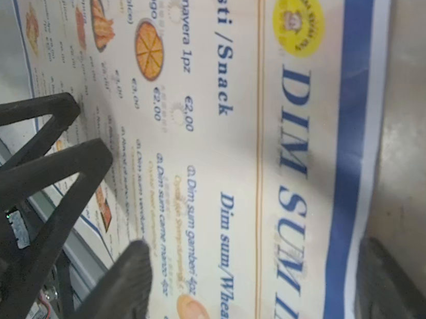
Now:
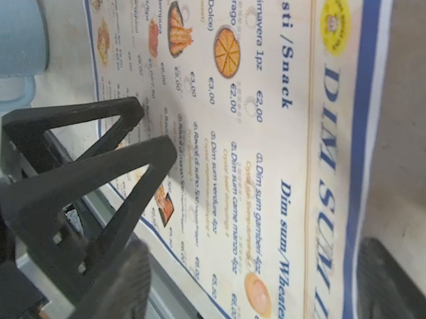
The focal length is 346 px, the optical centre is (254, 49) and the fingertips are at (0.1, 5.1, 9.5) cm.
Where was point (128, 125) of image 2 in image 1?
[62, 125]
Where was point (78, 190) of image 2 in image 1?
out of view
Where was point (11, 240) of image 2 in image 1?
out of view
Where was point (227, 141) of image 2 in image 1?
[152, 152]
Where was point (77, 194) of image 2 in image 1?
out of view
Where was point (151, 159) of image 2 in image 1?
[80, 167]
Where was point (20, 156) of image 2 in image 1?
out of view
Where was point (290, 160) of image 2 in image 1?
[231, 170]
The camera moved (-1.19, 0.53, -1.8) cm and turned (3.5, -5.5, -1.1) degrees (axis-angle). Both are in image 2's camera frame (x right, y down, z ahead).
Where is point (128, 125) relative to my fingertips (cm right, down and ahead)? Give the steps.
Same point in image 1: (62, 125)
Lens distortion: small
Without the rotation = (62, 125) rotated by (-3.5, 5.5, 1.1) degrees = (99, 140)
Parallax in x = 99 − 128 = -29 px
Pixels from centre = 99 − 254 = -155 px
Depth = (focal length × move right − pixels from centre × move ahead) ÷ parallax = (346 × (-1.19) − (-155) × (-1.8)) ÷ (-29) = (-411.74 − 279) ÷ (-29) = -690.74 ÷ (-29) = 23.8 cm
Right of the camera ≈ -8.7 cm
Down from the camera ≈ 4.9 cm
Offset = (right, down, depth) − fingertips = (-8.7, 4.9, 23.8) − (0.1, 5.1, 9.5) = (-8.8, -0.2, 14.3) cm
Between the fingers? no
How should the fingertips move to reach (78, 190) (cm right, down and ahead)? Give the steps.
Same point in image 1: out of view, so can't triangulate
Depth ≈ 15.3 cm
Right of the camera ≈ -7.8 cm
Down from the camera ≈ 5.8 cm
Offset = (right, down, depth) − fingertips = (-7.8, 5.8, 15.3) − (0.1, 5.1, 9.5) = (-7.9, 0.7, 5.8) cm
Between the fingers? no
